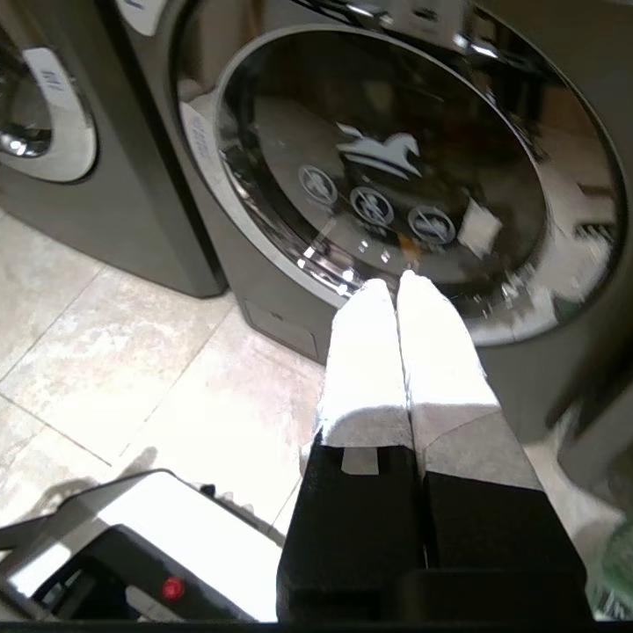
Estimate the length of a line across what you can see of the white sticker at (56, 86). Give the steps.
Actual span ≈ 9.3 cm
Opposite edges: (36, 48), (68, 109)
Span in pixels = √((68 − 36)² + (109 − 48)²) = 69 px
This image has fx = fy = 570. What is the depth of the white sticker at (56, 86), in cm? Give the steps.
Distance from the camera = focal length × actual span / span in pixels = 570 × 9.3 / 69 = 76.8 cm
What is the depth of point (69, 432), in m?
1.16
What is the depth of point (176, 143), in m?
0.78
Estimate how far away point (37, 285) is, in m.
1.36
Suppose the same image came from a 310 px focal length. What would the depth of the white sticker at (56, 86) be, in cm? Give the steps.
Distance from the camera = focal length × actual span / span in pixels = 310 × 9.3 / 69 = 41.8 cm
